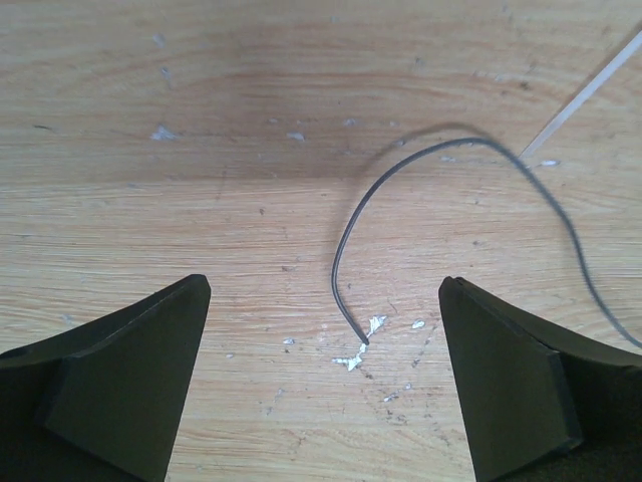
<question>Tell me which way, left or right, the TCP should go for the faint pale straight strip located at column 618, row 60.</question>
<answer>Right</answer>
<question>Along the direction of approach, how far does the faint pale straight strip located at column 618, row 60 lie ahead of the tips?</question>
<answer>About 4.2in</answer>
